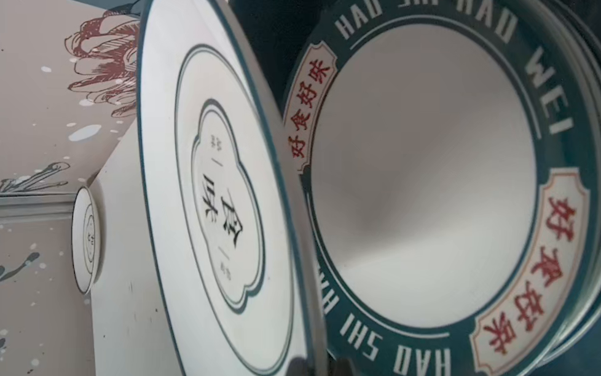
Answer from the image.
* **depth of the spot at pixel 565,353:** 17.7 cm
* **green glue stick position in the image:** not in the image
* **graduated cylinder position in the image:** not in this picture
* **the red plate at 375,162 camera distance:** no red plate visible
* **measured depth of the lettered plate at 425,187:** 18.2 cm
* **camera range to the spot at pixel 416,181:** 18.6 cm
